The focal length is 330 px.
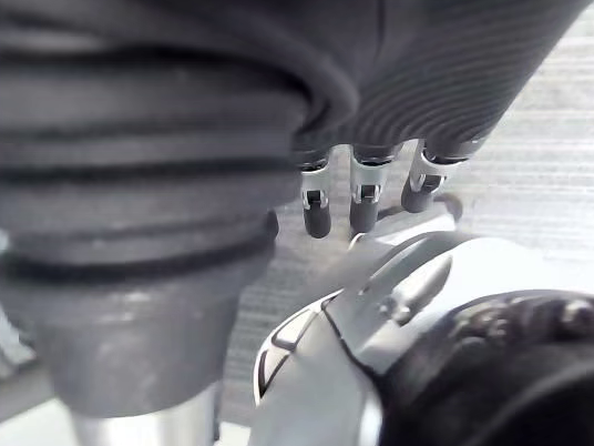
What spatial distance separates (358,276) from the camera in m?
0.139

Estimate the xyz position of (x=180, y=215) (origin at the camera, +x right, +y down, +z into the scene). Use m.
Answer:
(-0.017, -0.001, 0.051)

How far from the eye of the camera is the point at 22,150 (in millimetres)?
47

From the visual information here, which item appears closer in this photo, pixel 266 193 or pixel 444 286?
pixel 266 193

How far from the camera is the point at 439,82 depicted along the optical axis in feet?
0.302

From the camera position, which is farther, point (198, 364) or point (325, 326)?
point (325, 326)

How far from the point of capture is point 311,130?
3.27 inches

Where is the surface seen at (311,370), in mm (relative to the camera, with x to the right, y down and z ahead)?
(5, 45, 100)

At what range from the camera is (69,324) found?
5.1 cm

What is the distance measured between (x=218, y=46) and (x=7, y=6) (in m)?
0.024

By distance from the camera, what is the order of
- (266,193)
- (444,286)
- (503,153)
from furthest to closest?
(503,153) > (444,286) > (266,193)

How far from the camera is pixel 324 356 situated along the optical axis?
10.1cm

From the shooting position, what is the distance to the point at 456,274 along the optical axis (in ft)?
0.346

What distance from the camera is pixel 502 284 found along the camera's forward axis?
99 millimetres

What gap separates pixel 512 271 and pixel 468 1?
0.258ft

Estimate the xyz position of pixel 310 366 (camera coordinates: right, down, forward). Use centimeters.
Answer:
(0.4, 4.5, 10.2)

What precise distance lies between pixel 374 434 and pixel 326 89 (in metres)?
0.072

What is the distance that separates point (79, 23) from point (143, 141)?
0.048 feet

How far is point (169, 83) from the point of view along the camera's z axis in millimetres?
47

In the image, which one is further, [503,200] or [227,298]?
[503,200]

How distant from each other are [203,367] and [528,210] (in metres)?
0.656

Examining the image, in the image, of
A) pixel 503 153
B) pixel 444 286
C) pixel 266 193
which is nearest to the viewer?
pixel 266 193
